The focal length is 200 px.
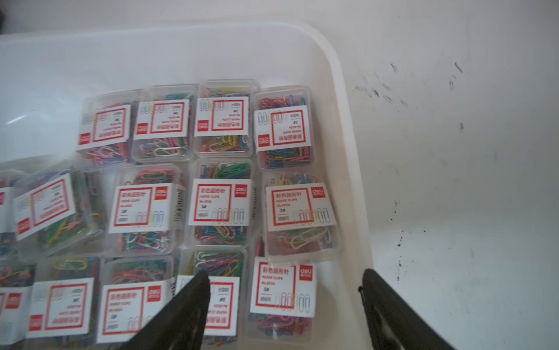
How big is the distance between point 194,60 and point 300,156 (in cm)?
12.5

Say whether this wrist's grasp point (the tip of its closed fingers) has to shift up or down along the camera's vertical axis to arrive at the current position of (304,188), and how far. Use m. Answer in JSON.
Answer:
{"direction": "up", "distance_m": 0.037}

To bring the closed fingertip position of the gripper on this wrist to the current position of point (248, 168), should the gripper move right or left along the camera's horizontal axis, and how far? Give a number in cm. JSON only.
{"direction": "left", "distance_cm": 3.2}

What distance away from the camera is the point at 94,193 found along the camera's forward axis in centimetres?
17.8

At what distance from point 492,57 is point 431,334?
0.303 metres

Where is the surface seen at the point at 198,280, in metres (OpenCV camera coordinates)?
(-0.039, 0.046, 0.089)

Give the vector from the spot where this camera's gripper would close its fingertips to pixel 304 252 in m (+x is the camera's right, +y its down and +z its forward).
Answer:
(0.015, 0.006, 0.053)

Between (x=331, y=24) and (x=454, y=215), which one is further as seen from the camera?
(x=331, y=24)

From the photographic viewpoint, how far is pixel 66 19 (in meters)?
0.255

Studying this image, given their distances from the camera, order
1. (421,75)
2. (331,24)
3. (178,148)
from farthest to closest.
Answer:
(331,24) > (421,75) > (178,148)

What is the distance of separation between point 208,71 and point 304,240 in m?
0.168

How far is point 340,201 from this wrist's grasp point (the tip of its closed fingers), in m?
0.075

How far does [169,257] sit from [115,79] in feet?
0.569

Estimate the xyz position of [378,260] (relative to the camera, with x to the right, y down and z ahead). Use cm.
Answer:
(8.5, 7.4, 17.6)

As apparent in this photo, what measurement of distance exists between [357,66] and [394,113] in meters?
0.065

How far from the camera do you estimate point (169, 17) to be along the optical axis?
25.1 centimetres

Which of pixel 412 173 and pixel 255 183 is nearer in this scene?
pixel 255 183

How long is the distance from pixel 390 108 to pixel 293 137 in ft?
0.379

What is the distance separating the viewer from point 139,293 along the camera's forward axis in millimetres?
148

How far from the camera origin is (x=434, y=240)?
179 millimetres

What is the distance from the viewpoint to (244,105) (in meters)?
0.186

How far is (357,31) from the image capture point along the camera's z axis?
0.237 metres

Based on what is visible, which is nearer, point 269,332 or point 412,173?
point 269,332

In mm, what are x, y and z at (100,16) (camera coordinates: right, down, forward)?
(-241, -188, 255)

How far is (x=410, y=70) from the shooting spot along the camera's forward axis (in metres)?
0.222

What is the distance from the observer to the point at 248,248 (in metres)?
0.158

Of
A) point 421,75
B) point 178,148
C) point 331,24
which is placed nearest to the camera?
point 178,148
